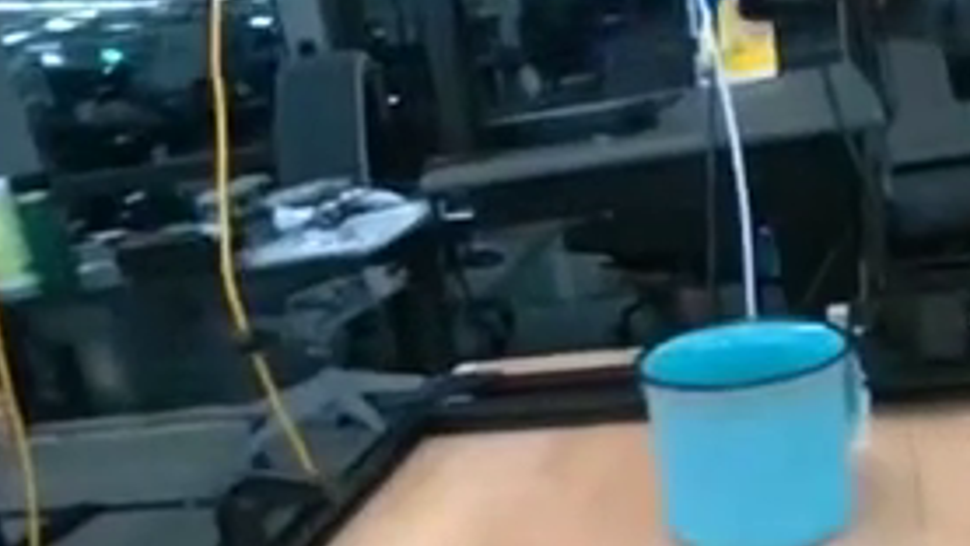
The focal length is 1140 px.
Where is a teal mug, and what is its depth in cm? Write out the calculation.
Location: (758, 435)
Edge pixels: (656, 456), (860, 421)
Apparent size = sqrt((860 - 656)^2 + (456 - 421)^2) = 207 px
Actual size: about 10.3 cm
Distance = focal length * actual size / apparent size = 1140 * 10.3 / 207 = 56.7 cm
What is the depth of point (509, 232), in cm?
115.7
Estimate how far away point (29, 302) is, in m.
2.195
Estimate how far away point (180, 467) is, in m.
3.385
